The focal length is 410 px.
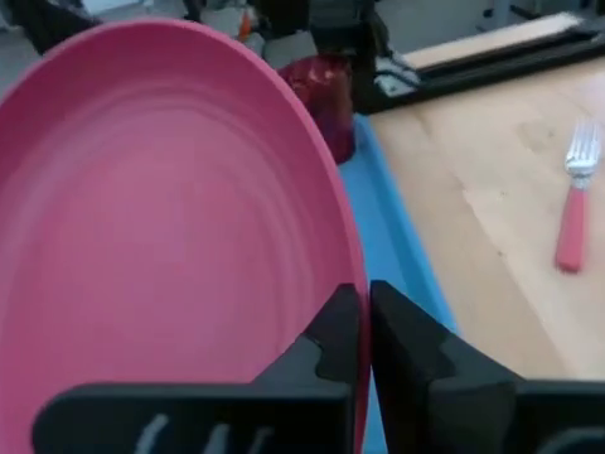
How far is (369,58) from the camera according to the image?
54.0 centimetres

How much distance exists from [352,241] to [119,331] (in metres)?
0.102

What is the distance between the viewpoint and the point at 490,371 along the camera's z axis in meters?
0.060

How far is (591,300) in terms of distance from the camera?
291 millimetres

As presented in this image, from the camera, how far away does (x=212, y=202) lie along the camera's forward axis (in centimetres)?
15.1

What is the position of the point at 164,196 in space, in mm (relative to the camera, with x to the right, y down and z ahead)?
(-53, -12, 159)

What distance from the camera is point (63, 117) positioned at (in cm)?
17.7

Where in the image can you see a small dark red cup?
[322,98]

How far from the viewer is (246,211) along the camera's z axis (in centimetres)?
14.4

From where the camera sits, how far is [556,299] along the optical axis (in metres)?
0.300

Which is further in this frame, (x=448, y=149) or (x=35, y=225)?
(x=448, y=149)

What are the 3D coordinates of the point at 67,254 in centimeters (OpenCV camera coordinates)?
(-9.7, 1.1, 17.1)

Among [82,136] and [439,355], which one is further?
[82,136]

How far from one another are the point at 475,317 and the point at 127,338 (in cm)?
25.3

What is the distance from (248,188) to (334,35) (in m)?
0.422

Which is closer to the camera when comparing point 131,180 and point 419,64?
point 131,180

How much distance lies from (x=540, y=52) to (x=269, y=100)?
0.587 m

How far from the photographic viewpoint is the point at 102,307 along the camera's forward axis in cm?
16.0
